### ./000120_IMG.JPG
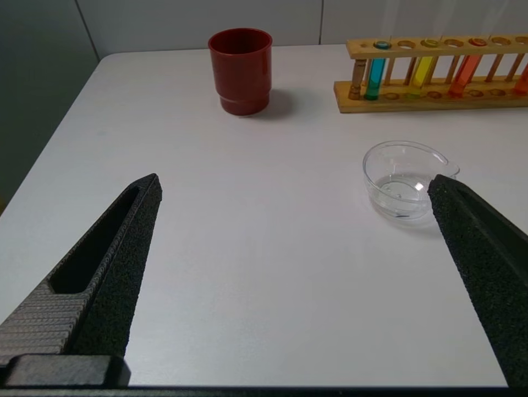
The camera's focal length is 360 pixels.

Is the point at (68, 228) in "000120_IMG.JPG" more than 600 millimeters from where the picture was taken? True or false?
false

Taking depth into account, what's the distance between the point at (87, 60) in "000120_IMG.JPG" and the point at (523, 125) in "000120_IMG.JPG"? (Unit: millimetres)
719

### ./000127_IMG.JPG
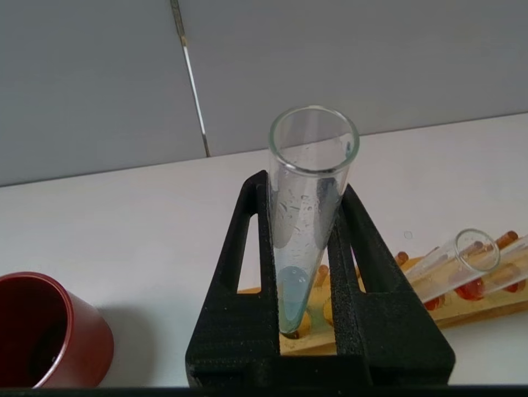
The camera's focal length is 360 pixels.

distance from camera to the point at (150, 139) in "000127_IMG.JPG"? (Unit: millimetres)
359

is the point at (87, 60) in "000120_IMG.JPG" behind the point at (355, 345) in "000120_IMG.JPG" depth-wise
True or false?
true

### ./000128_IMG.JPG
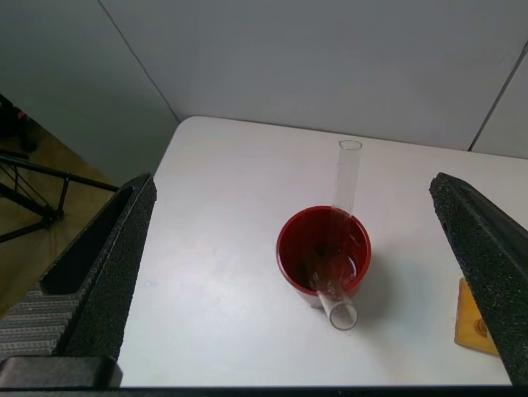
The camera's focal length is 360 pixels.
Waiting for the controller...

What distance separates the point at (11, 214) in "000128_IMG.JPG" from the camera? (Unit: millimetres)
1574

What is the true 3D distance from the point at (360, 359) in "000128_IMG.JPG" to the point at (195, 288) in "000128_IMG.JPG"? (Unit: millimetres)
195

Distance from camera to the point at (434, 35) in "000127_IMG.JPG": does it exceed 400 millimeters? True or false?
false

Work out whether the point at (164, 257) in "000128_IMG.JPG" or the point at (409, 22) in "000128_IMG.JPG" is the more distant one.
point at (164, 257) in "000128_IMG.JPG"

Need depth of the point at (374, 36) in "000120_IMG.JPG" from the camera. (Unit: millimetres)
630

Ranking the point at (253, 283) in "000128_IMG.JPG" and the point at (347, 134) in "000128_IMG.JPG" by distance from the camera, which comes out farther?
point at (347, 134) in "000128_IMG.JPG"

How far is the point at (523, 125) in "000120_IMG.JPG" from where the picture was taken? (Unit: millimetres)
454

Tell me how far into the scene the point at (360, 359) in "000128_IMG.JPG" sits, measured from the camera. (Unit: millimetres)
351

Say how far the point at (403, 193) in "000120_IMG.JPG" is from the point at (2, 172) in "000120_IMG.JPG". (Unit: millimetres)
977

